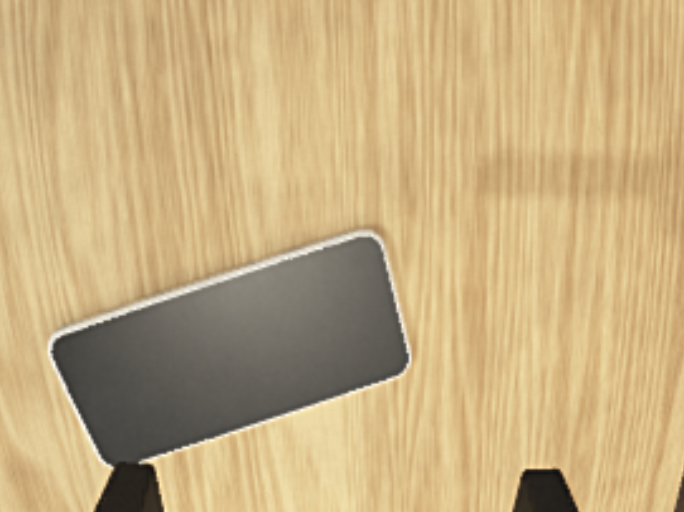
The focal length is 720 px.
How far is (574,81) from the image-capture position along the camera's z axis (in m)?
0.32

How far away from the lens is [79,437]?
31.8cm

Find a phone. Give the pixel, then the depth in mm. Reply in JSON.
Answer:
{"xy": [233, 349], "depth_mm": 313}

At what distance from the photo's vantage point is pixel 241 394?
321 mm

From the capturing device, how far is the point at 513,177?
327 mm

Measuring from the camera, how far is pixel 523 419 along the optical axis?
1.215 feet

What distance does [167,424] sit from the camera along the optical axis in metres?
0.32

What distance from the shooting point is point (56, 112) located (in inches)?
10.82

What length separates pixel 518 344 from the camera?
1.164 ft
